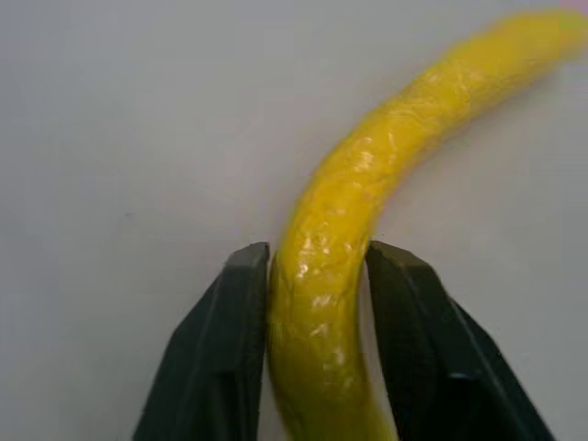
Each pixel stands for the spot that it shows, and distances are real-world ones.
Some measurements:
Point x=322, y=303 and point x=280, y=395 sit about 22 mm from each other.
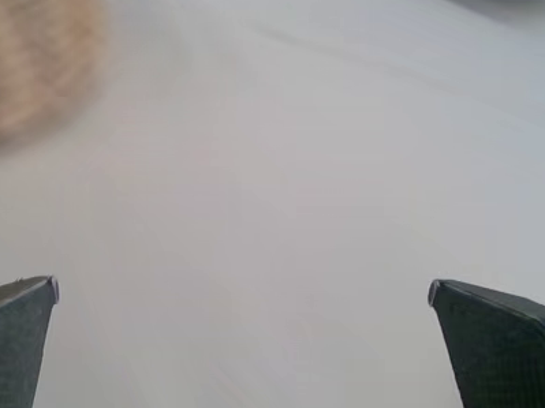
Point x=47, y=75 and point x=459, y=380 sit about 245 mm from each other.
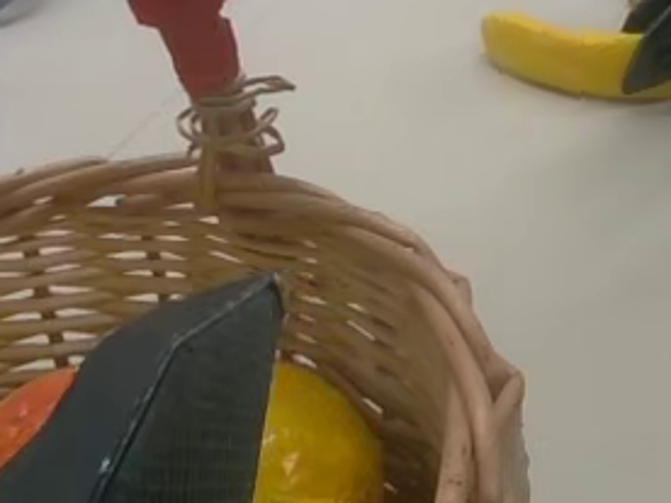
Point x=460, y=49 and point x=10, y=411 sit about 428 mm from each other.
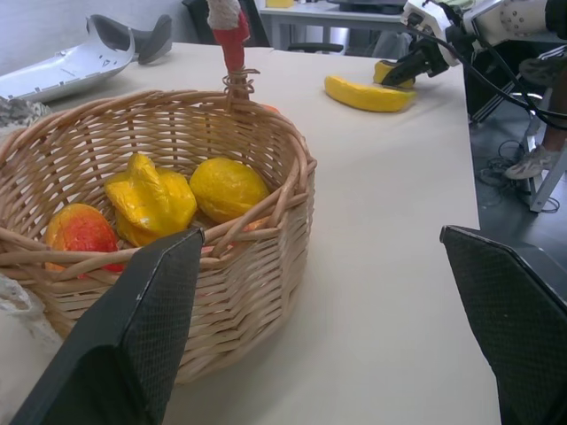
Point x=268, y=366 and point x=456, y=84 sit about 612 mm from each other.
